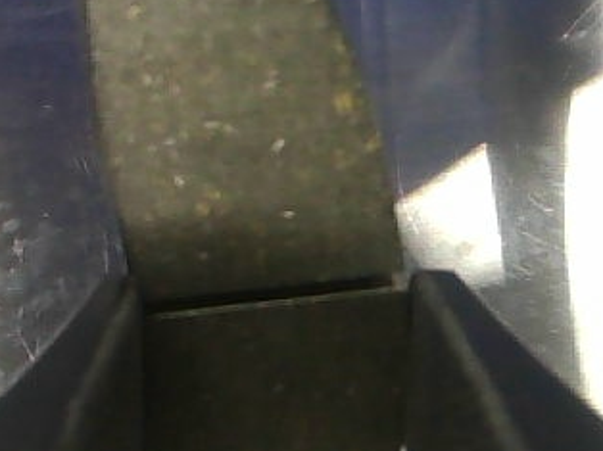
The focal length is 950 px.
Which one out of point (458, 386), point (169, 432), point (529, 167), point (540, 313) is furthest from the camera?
point (529, 167)

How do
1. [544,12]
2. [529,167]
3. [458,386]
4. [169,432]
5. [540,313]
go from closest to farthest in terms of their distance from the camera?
[458,386]
[169,432]
[540,313]
[529,167]
[544,12]

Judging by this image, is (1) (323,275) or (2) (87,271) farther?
(2) (87,271)

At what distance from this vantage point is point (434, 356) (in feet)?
0.341

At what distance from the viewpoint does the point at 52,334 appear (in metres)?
0.333

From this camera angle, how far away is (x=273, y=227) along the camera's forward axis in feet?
0.353

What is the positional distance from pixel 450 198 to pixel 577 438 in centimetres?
30.0

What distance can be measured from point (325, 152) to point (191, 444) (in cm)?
4.2

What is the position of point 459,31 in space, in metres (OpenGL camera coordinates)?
(0.071, 0.086, -0.417)

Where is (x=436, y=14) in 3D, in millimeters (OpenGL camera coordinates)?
(61, 95, -421)

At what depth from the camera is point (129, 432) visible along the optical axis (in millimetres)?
108

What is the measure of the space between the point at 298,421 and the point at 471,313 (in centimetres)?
2.9

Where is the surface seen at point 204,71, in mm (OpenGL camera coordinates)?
(-11, 17, -106)

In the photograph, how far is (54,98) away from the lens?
0.377 meters

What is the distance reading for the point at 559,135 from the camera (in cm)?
39.6

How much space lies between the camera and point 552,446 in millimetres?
80

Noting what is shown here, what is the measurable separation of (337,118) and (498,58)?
0.322m

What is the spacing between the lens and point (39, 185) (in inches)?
14.15

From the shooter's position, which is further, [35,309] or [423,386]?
[35,309]

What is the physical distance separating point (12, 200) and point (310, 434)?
0.260m

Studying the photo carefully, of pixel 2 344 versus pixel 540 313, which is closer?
pixel 2 344

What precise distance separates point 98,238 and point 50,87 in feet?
0.236

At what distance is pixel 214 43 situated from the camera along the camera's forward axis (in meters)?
0.106
